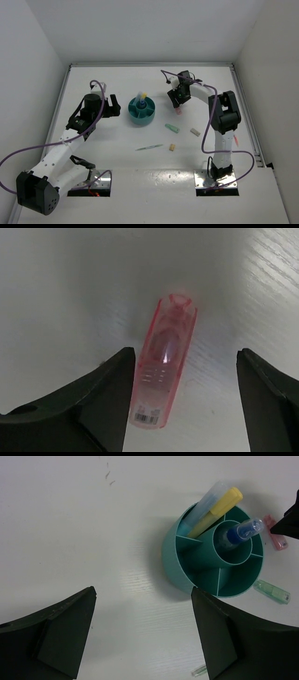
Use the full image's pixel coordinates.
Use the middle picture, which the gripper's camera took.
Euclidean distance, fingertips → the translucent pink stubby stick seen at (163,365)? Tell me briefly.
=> The translucent pink stubby stick seen at (163,365) sits 1.5 cm from the gripper's fingertips.
